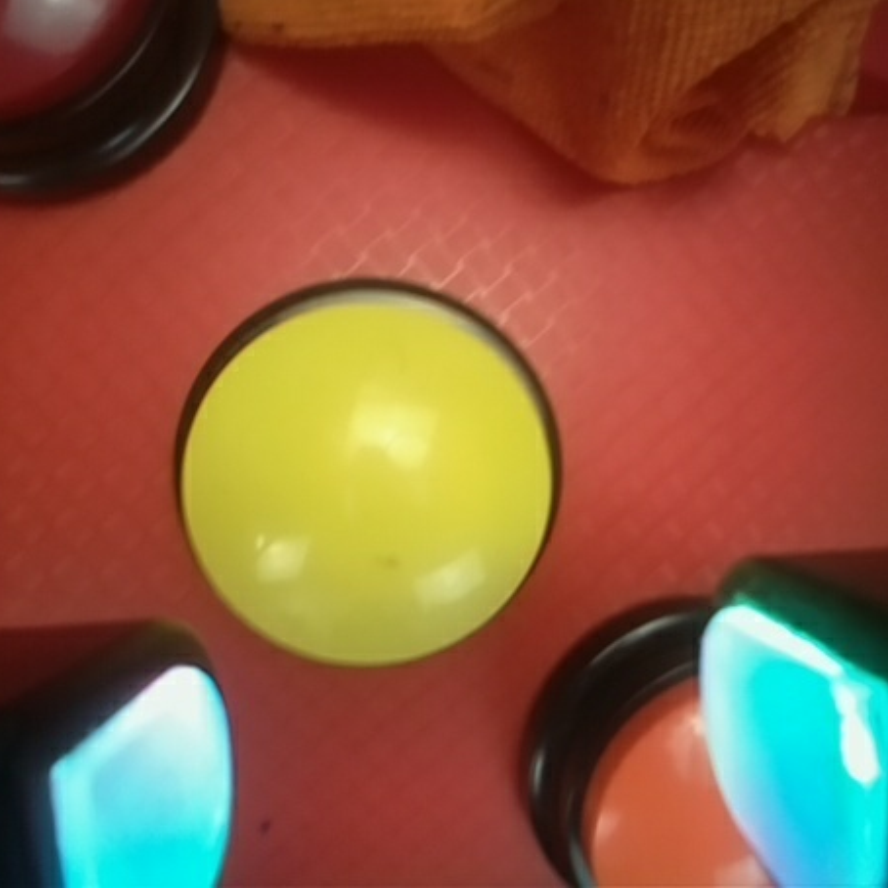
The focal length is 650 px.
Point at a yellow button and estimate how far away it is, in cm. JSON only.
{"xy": [368, 462], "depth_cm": 12.0}
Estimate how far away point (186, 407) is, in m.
0.137
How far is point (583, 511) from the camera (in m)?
0.165
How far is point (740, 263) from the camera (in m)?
0.168
